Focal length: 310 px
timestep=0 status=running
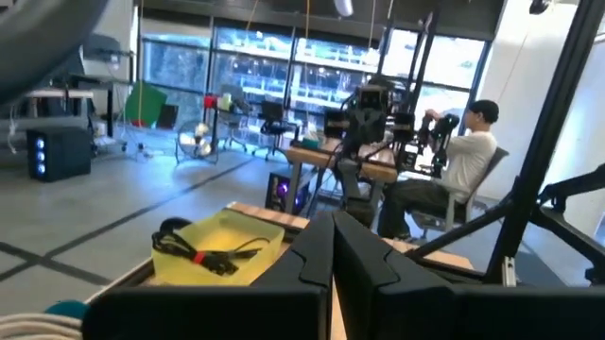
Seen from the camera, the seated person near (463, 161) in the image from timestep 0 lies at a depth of 2.16m.
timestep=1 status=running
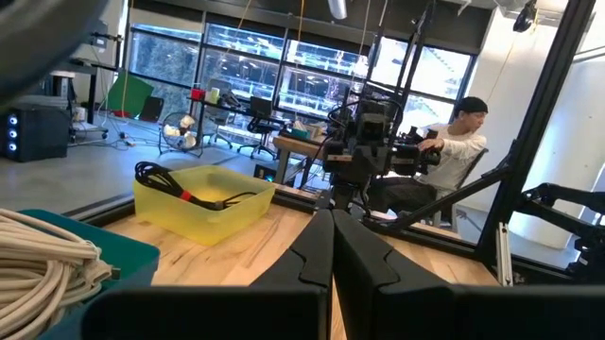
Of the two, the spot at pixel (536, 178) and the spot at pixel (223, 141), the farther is the spot at pixel (223, 141).
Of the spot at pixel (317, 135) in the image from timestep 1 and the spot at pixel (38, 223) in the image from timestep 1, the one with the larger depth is the spot at pixel (317, 135) in the image from timestep 1.
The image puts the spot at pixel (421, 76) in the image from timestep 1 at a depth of 4.78m.
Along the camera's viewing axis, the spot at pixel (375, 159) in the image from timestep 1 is 0.57m out.
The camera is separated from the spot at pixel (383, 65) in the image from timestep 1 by 4.71m.
